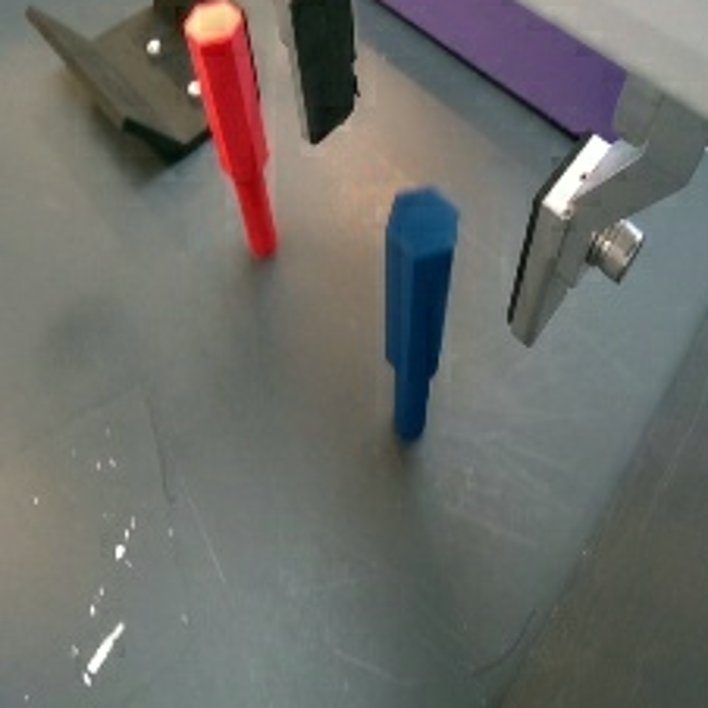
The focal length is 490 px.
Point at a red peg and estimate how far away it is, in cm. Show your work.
Location: (233, 120)
Opposite edges: (214, 133), (260, 124)
Size in the image = sqrt((260 - 214)^2 + (133 - 124)^2) = 47 px
Real size: about 2.0 cm
Distance from the camera = focal length * real size / size in the image = 490 * 2.0 / 47 = 20.9 cm
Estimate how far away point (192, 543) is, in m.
0.199
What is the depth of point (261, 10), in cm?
37.3
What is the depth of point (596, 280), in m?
0.262
